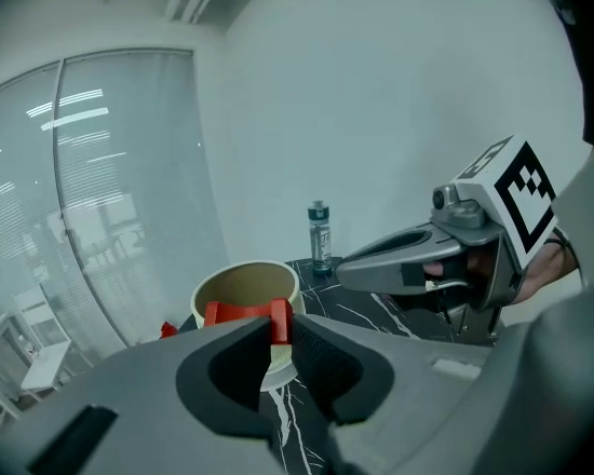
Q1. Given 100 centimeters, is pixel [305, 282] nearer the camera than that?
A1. Yes

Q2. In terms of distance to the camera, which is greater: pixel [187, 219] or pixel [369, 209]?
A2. Pixel [187, 219]

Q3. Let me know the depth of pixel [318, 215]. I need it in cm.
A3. 50.9 centimeters

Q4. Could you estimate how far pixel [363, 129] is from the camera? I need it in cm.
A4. 56.9 centimeters

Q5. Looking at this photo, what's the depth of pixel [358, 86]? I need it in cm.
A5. 50.6 centimeters

